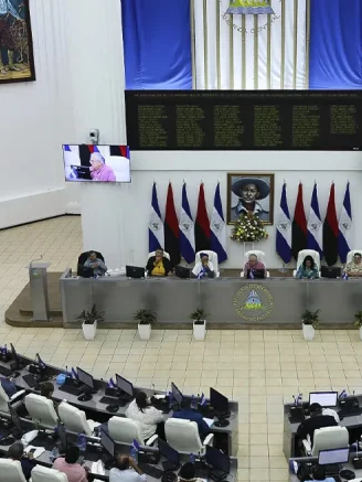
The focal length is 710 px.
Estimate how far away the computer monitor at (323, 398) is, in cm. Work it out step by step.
Opposite edges: (308, 399), (337, 399)
True span ~ 42.0 cm
Span in the image = 337 - 308 = 29 px
Depth = focal length * true span / span in the image = 710 * 42.0 / 29 = 1028.3 cm
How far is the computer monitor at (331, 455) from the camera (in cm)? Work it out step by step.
Opposite edges: (318, 458), (348, 455)
True span ~ 38.8 cm
Span in the image = sqrt((348 - 318)**2 + (458 - 455)**2) = 30 px
Depth = focal length * true span / span in the image = 710 * 38.8 / 30 = 918.3 cm
